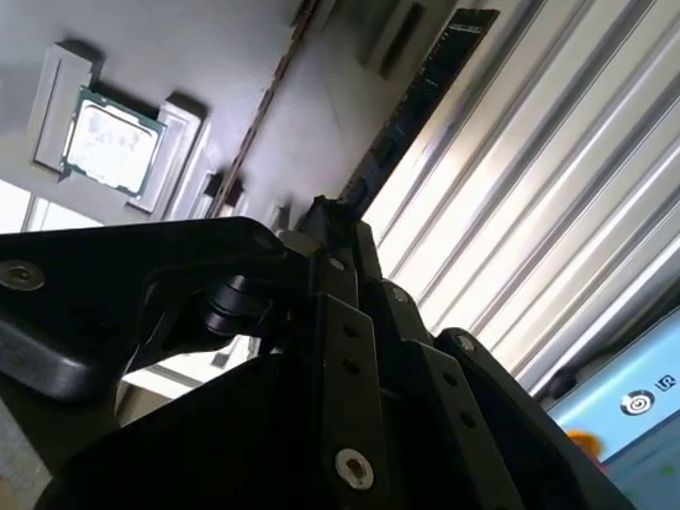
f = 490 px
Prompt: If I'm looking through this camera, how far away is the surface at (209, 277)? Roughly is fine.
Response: 94 millimetres.

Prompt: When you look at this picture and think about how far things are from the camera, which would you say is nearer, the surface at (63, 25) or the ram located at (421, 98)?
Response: The ram located at (421, 98).

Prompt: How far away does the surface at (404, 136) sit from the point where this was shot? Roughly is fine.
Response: 149 millimetres.

